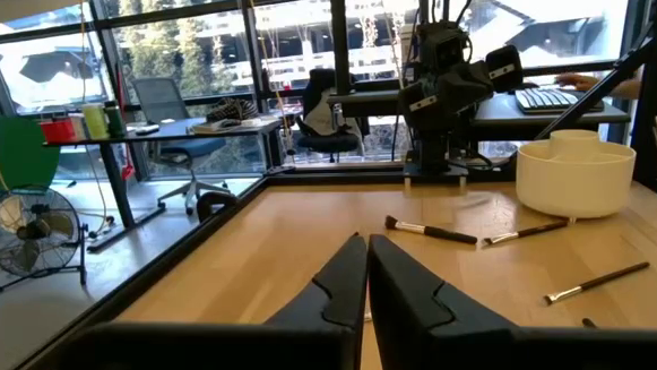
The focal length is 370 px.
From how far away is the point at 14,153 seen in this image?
149.19 inches

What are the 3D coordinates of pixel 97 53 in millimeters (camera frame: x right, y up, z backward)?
(-2348, 1334, -3748)

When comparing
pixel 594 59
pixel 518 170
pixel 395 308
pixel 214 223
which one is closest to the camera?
pixel 395 308

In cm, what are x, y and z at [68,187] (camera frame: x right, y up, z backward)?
(-279.6, -2.5, -394.6)

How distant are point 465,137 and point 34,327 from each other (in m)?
2.328

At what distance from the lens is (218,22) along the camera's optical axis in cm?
342.1

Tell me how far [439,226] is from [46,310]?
7.965ft

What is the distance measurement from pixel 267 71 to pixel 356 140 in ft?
3.574

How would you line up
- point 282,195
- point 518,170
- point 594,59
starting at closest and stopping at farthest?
point 518,170, point 282,195, point 594,59

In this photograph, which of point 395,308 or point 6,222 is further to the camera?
point 6,222

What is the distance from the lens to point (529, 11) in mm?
2936

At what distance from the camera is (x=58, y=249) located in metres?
2.416

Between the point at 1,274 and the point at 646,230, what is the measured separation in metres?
3.295

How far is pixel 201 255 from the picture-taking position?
0.549 metres

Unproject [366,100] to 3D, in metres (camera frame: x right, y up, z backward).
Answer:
(0.110, 0.243, -1.055)

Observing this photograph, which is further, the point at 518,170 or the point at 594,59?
the point at 594,59

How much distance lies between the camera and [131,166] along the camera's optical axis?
3833mm

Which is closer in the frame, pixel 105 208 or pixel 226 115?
pixel 226 115

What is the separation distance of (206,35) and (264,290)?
140.67 inches

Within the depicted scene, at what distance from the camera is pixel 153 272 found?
491 millimetres

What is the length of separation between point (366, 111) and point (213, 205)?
1.825 ft

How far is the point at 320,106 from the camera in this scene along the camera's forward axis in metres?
3.327

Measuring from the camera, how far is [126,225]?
10.180 feet
